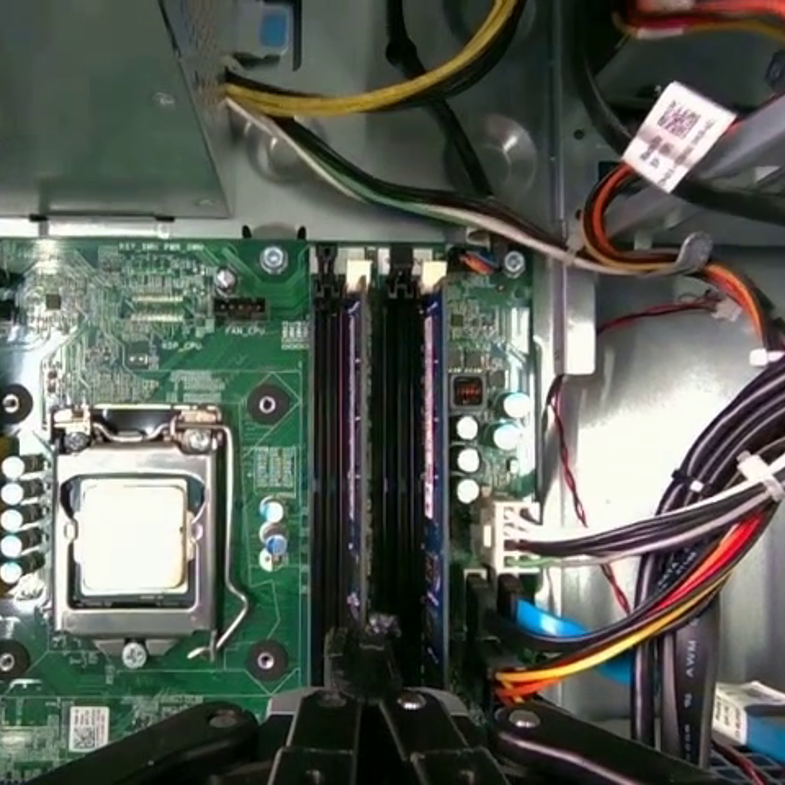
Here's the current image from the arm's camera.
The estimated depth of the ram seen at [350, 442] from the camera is 19 centimeters.
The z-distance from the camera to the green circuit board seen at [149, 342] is 19 centimeters.
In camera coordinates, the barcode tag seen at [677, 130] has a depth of 12 centimeters.
